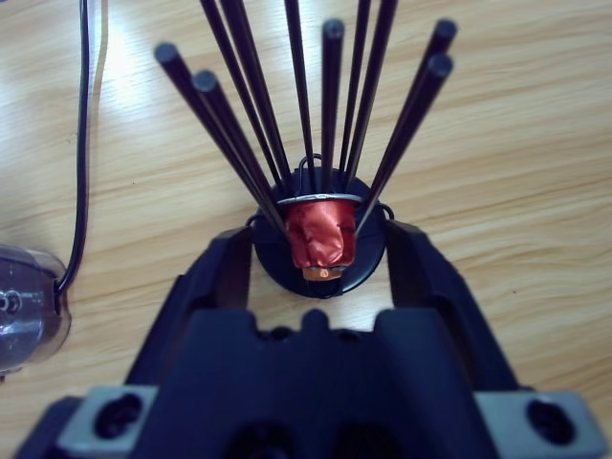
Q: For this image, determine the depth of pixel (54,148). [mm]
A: Somewhere near 261 millimeters.
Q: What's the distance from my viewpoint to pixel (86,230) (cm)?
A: Maybe 24.6 centimeters.
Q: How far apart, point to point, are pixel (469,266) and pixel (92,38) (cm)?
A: Estimated: 42.9 centimeters.
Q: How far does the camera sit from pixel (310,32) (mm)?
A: The depth is 279 millimeters.
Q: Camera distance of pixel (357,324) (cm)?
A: That's 22.7 centimeters.
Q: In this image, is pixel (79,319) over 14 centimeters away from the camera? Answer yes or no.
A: yes
